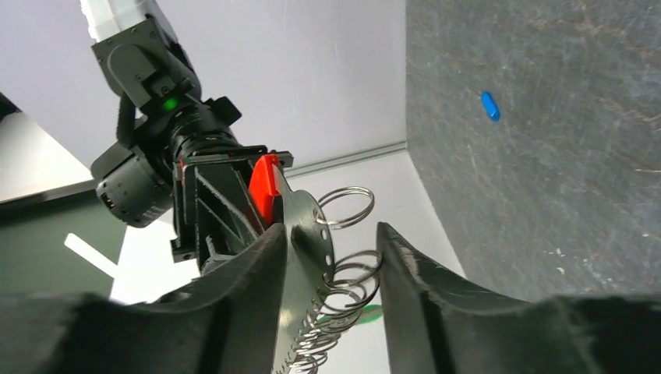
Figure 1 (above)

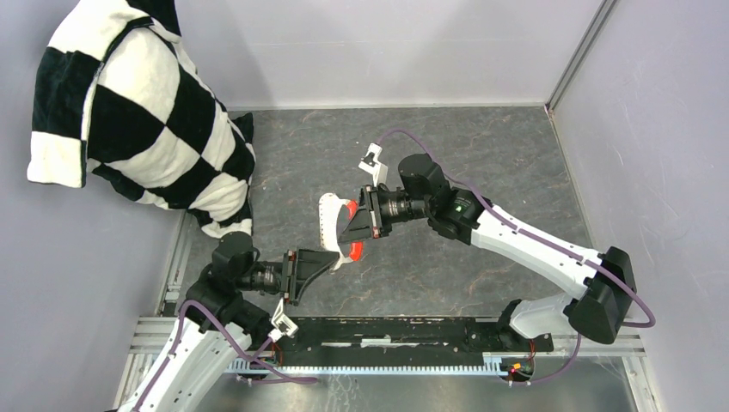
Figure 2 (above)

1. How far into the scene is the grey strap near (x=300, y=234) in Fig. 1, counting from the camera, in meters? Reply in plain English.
That's 0.141 m.
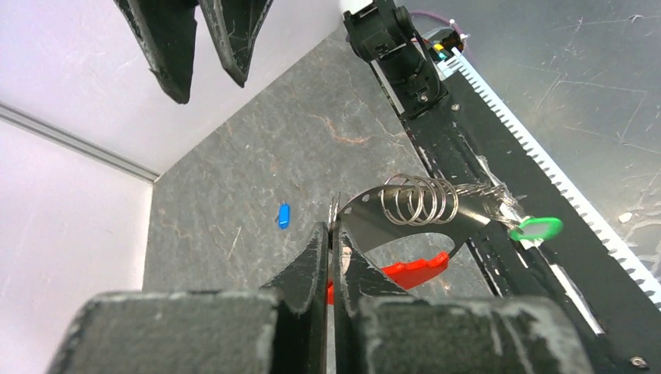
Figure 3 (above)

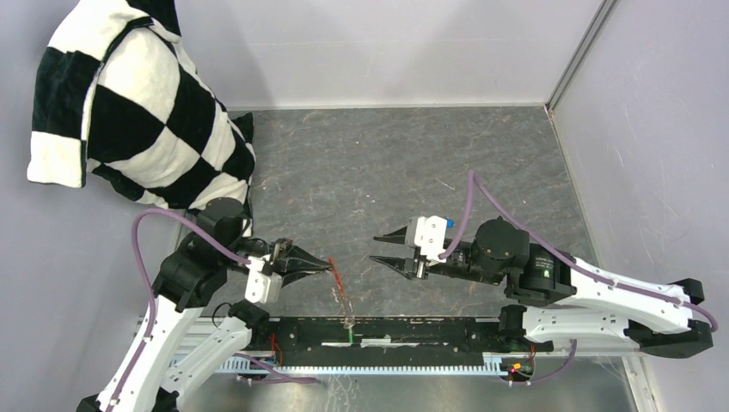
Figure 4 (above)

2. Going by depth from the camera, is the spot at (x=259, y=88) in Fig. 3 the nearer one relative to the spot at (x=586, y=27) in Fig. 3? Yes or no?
no
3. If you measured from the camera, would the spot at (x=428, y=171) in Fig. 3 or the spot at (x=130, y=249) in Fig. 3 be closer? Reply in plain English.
The spot at (x=428, y=171) in Fig. 3 is closest.
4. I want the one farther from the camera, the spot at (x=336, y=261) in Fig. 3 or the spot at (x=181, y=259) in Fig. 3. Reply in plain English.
That would be the spot at (x=181, y=259) in Fig. 3.
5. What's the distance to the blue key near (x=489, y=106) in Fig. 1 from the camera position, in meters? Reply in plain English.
Maybe 0.470 m.
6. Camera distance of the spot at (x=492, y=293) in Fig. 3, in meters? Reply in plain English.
Close to 0.375 m.
